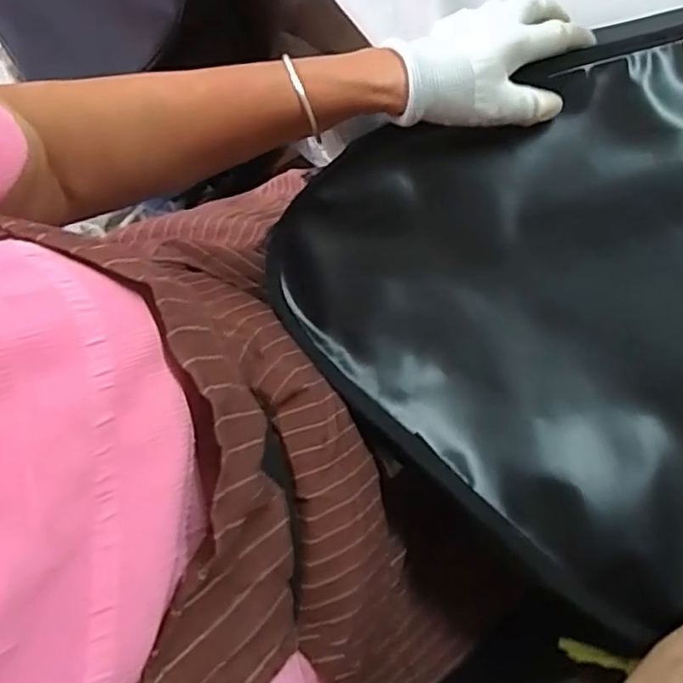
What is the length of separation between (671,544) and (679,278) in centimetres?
16.7

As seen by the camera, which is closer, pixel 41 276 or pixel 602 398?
pixel 41 276

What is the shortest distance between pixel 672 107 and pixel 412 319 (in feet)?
0.770

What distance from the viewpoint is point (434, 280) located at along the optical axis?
1.402ft

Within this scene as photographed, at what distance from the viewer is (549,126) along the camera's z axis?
41.0 cm

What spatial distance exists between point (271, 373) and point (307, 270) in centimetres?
9.0

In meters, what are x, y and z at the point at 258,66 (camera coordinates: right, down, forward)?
(-0.046, -0.164, 0.366)

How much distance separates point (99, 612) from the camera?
213mm

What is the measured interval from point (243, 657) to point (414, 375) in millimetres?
209

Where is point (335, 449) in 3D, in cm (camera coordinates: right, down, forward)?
(0.1, 5.7, 38.3)

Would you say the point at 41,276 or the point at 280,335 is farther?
the point at 280,335

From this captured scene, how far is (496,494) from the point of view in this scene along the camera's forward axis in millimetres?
400

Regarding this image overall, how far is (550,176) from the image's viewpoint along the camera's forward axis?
1.353 feet

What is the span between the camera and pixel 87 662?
0.681ft

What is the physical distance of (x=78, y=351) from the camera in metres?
0.214

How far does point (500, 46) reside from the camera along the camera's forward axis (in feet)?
1.180

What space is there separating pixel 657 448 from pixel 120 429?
12.60 inches

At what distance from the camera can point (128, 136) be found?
0.374m

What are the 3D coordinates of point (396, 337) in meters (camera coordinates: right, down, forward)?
(0.040, -0.006, 0.427)

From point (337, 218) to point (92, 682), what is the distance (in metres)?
0.293
